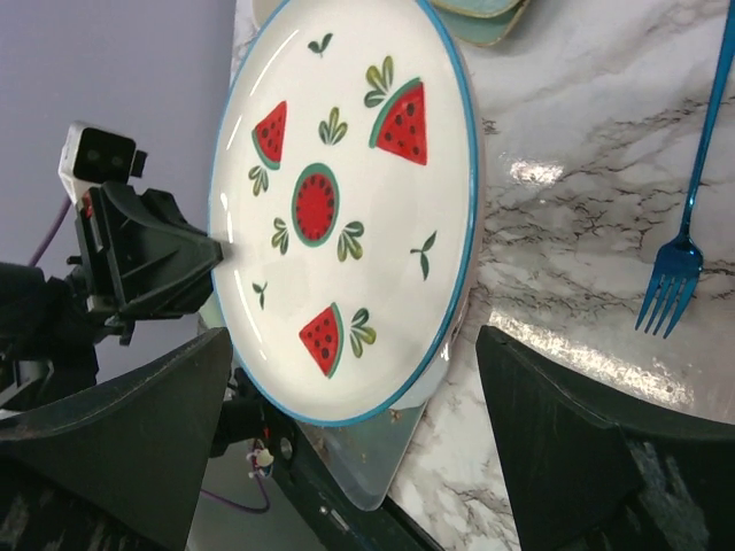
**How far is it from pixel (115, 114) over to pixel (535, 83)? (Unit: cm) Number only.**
64.2

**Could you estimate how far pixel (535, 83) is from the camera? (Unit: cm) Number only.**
33.1

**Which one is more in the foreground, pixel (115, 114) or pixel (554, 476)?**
pixel (554, 476)

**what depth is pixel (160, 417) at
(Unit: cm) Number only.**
9.9

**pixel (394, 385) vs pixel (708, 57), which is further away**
pixel (708, 57)

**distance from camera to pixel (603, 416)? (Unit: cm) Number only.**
7.4

